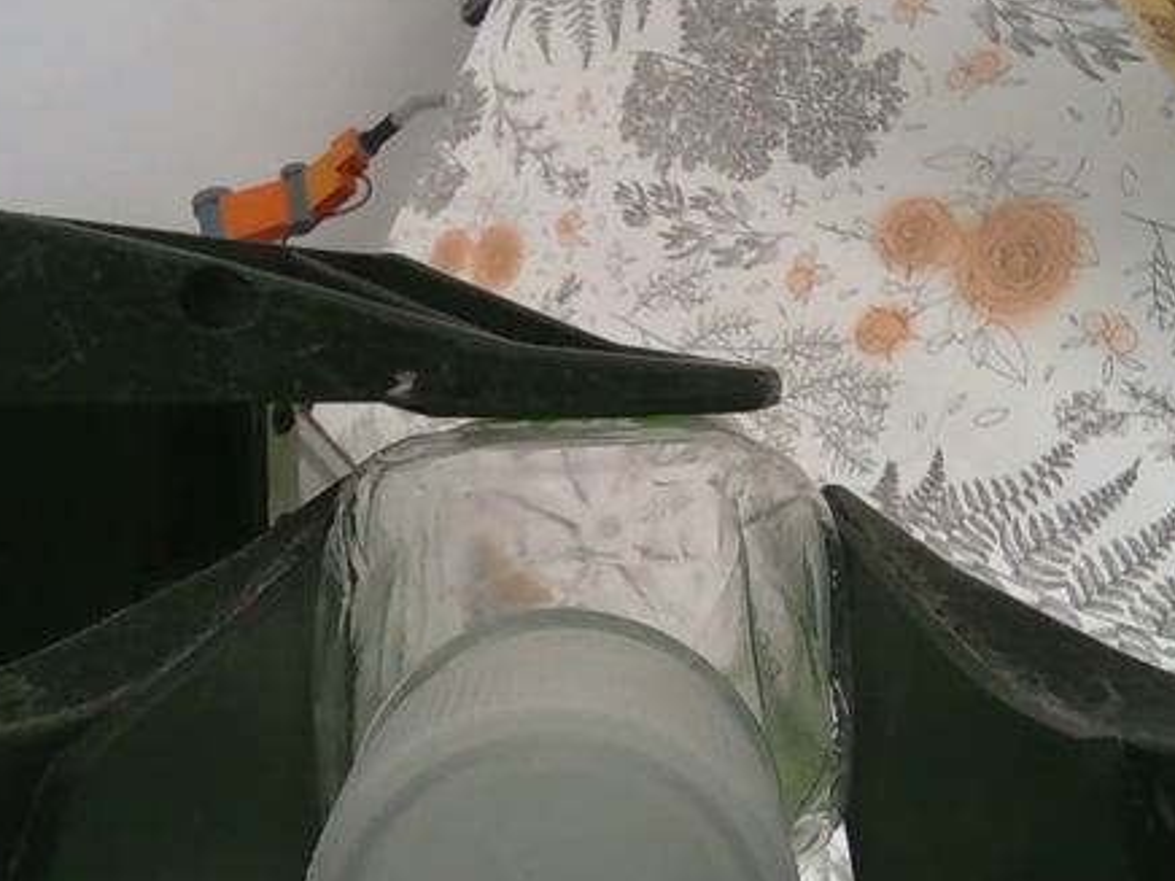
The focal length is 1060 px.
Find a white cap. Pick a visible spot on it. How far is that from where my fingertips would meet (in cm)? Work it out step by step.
Where the fingertips would meet: at (596, 501), depth ≈ 14.9 cm
White cap: at (559, 839), depth ≈ 8.5 cm
Ahead = object depth - fingertip depth = 8.5 - 14.9 = -6.4 cm
Right of the fingertips ≈ -0.2 cm
Down from the fingertips ≈ 1.9 cm
Distance = √(ahead² + right² + down²) = √((-6.4)² + (-0.2)² + 1.9²) = 6.7 cm
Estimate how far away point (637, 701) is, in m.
0.09
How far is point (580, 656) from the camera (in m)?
0.10
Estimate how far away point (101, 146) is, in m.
0.58
